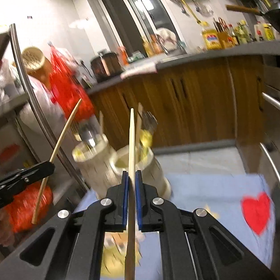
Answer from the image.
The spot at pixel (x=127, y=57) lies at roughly one hundred forty-six centimetres from the camera.
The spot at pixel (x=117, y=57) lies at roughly one hundred eleven centimetres from the camera.
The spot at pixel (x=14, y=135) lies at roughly fifty-four centimetres from the camera.
